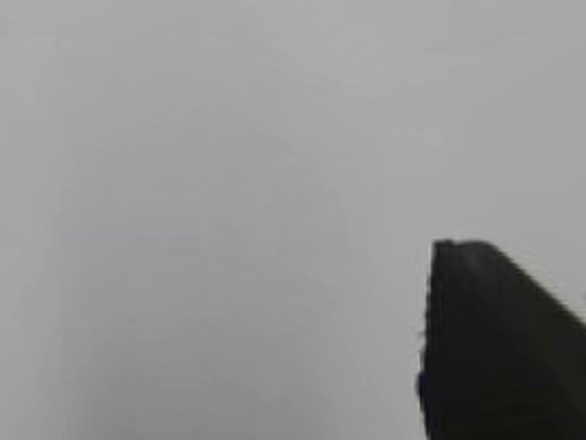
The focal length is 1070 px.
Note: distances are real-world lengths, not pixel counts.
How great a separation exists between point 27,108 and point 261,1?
0.369 feet

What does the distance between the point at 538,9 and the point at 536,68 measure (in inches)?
1.33

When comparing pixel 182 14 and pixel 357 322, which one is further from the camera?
pixel 182 14

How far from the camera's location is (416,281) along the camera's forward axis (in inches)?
15.75

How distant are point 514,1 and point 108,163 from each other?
0.198 m

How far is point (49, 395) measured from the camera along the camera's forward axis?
35.6 cm

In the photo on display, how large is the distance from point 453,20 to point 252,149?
0.115 metres

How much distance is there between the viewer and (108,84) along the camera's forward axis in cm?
41.9

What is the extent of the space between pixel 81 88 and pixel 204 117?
0.050m

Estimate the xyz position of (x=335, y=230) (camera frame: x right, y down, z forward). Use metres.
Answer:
(0.016, 0.004, 0.404)

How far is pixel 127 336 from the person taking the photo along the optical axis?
1.215 feet

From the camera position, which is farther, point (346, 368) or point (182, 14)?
point (182, 14)

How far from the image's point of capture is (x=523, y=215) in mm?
421

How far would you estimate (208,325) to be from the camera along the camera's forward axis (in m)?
0.377

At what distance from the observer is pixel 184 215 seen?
0.396m

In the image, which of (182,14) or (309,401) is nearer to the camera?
(309,401)

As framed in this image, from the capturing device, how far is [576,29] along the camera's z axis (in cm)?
47.4

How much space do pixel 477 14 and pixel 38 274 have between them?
0.222 m

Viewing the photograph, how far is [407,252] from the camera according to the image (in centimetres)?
40.5

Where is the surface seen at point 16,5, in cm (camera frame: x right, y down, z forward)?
(-11.4, -8.8, 43.0)

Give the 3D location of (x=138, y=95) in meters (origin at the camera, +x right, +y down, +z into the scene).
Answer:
(-0.061, -0.049, 0.418)
